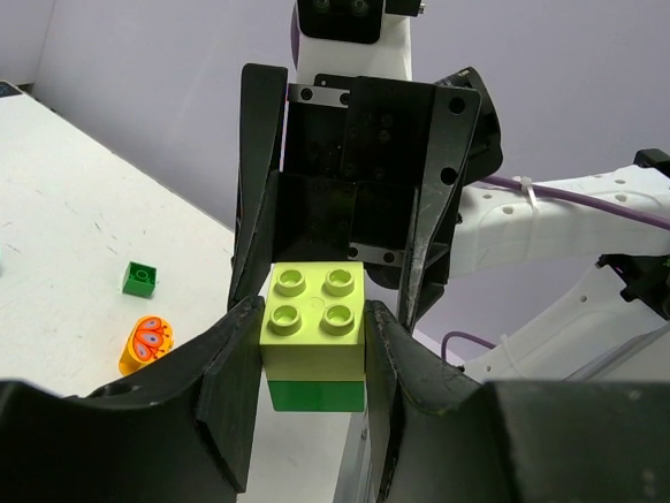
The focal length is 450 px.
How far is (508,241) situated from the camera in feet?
1.135

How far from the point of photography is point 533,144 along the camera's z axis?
63.8 centimetres

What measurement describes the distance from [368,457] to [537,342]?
0.246m

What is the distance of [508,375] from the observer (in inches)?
18.11

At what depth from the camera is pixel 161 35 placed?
68.3 centimetres

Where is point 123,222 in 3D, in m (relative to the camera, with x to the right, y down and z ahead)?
(-0.286, -0.039, 0.607)

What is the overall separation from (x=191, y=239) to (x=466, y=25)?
48.0cm

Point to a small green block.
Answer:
[141,277]

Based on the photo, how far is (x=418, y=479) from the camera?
6.1cm

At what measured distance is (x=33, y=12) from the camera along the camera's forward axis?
26.43 inches

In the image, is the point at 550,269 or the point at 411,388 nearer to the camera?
the point at 411,388

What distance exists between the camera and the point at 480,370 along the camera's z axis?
487 mm

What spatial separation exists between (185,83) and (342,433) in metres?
0.567

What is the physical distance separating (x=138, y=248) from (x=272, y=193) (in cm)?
44.9

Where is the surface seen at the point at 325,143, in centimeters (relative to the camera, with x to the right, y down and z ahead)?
(-0.5, -5.6, 23.4)

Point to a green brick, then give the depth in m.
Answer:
[317,393], 0.150 m

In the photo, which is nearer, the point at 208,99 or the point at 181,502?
the point at 181,502

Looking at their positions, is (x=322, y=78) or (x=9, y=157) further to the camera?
(x=9, y=157)

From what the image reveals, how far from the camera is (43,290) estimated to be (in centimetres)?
46.3
